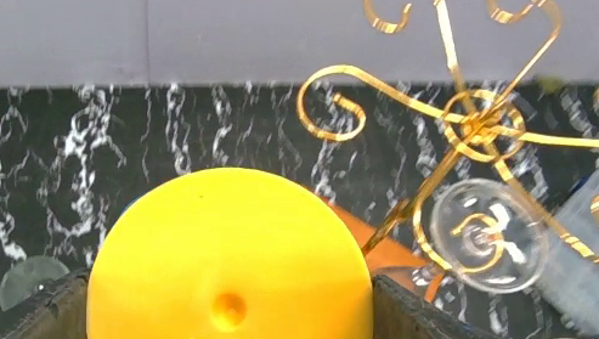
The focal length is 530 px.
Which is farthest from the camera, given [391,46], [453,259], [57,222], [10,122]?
[391,46]

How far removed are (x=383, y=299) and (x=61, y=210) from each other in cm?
56.8

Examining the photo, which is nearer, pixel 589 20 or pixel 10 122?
pixel 10 122

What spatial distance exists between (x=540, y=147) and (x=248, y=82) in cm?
43.8

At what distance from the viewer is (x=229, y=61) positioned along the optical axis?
0.715 m

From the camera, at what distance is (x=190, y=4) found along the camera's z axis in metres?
0.620

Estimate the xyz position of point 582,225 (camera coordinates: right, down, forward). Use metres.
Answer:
(0.365, 0.075, 0.720)

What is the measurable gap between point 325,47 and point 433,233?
1.533ft

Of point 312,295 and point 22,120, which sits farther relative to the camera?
point 22,120

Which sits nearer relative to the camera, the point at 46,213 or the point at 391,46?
the point at 46,213

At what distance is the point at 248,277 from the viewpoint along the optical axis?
130mm

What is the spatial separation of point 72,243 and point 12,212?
83 millimetres

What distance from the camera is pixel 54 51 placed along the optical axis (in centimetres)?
64.2

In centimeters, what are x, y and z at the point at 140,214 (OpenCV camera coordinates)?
(-4.1, 1.2, 13.3)

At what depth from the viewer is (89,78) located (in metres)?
0.693

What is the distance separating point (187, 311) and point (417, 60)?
714 millimetres

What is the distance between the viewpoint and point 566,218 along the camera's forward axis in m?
0.720

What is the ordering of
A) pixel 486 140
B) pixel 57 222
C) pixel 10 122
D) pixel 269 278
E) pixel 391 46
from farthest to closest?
pixel 391 46 > pixel 10 122 > pixel 57 222 > pixel 486 140 > pixel 269 278

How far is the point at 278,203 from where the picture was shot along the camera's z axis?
137 mm

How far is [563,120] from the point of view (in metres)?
0.851

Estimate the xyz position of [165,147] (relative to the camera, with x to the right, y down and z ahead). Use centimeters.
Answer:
(-17.6, -2.8, 68.0)

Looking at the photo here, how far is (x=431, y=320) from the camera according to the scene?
10.8 cm

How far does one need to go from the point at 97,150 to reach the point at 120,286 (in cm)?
57.4
